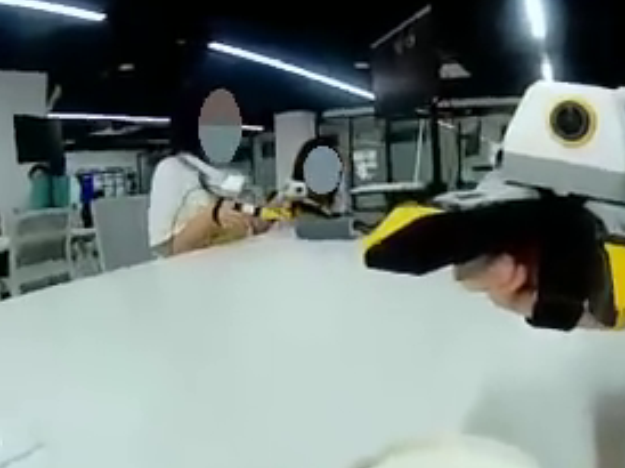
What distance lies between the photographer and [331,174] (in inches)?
83.39

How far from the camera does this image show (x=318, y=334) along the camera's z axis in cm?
50.8

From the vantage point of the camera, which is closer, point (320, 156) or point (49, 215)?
point (320, 156)

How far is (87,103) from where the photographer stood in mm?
6086

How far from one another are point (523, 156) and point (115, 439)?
1.055 ft

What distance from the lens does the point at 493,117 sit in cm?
528.6

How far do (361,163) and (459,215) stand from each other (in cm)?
620.7

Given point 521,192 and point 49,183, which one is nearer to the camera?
point 521,192

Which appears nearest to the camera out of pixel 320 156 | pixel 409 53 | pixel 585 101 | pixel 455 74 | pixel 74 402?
pixel 585 101

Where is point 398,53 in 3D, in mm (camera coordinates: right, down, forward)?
(313, -734, 1853)

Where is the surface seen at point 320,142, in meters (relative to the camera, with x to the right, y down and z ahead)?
(0.025, -0.399, 2.119)

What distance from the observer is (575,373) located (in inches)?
13.13

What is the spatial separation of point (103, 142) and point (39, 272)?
14.021 ft

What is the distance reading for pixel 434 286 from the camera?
2.212 feet

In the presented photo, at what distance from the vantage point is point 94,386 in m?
0.392

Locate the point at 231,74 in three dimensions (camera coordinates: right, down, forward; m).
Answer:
(-1.121, -2.015, 5.955)

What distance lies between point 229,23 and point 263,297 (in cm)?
477.1

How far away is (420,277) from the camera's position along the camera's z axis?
2.405 ft

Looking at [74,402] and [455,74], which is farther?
[455,74]

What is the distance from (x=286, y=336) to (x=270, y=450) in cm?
23.1

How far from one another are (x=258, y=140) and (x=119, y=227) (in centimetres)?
461.4

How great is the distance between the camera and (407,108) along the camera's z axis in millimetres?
1832

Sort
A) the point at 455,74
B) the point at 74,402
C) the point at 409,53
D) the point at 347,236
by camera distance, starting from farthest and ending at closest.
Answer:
the point at 455,74, the point at 409,53, the point at 347,236, the point at 74,402
